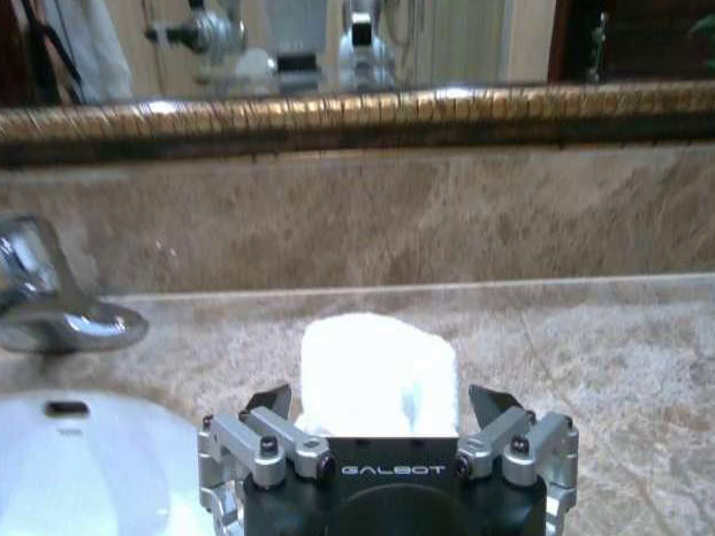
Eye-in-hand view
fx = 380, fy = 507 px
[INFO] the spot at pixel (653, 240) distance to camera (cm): 45.5
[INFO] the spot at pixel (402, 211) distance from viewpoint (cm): 44.5
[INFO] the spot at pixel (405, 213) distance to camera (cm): 44.6
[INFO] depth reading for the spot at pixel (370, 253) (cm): 46.3
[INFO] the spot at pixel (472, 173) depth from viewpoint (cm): 43.0
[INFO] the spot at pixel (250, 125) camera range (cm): 40.9
